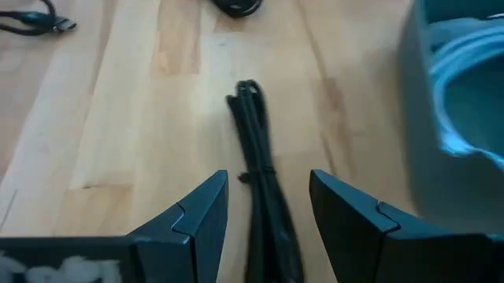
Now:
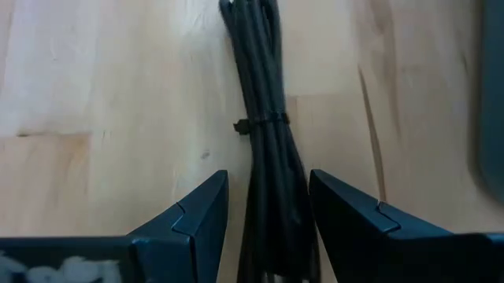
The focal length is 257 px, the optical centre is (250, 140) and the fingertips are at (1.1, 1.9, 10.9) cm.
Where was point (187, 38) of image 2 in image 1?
[201, 119]
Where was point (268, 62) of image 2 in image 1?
[259, 132]
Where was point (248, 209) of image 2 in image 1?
[249, 237]
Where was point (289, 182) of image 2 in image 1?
[277, 211]
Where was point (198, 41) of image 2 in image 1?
[210, 120]
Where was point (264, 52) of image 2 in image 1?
[256, 125]
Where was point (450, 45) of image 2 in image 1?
[385, 115]
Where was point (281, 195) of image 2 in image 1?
[272, 220]
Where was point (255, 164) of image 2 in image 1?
[252, 203]
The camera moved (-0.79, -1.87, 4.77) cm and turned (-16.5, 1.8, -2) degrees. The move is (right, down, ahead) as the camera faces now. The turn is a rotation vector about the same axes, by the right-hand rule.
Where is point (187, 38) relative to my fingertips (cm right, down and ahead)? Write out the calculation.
Same point in image 1: (201, 119)
Lens distortion: small
With the camera's turn undone = (201, 119) rotated by (16.5, -1.8, 2) degrees = (191, 38)
Parallax in x = 191 − 187 = 4 px, too small to triangulate
Depth by eye ≈ 12.9 cm
Right of the camera = (x − centre x) × depth / focal length = (187 − 250) × 12.9 / 257 = -3.2 cm
Down from the camera = (y − centre y) × depth / focal length = (38 − 140) × 12.9 / 257 = -5.1 cm
Offset = (right, down, depth) − fingertips = (-3.2, -5.1, 12.9) − (1.1, 1.9, 10.9) = (-4.3, -7.0, 2.0) cm
Between the fingers? no
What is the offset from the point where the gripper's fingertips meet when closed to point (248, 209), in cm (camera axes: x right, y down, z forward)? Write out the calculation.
Same point in image 1: (249, 237)
Lens distortion: small
With the camera's turn undone = (249, 237) rotated by (16.5, -1.8, 2) degrees = (239, 159)
Parallax in y = 159 − 209 = -50 px
Pixels from centre = 159 − 140 = 19 px
Depth = (focal length × move down − pixels from centre × move ahead) / parallax = (257 × (-1.87) − 19 × 4.77) / (-50) = (-480.59 − 90.63) / (-50) = -571.22 / (-50) = 11.4 cm
Right of the camera = (x − centre x) × depth / focal length = (248 − 250) × 11.4 / 257 = -0.1 cm
Down from the camera = (y − centre y) × depth / focal length = (209 − 140) × 11.4 / 257 = 3.1 cm
Offset = (right, down, depth) − fingertips = (-0.1, 3.1, 11.4) − (1.1, 1.9, 10.9) = (-1.2, 1.2, 0.5) cm
Between the fingers? maybe
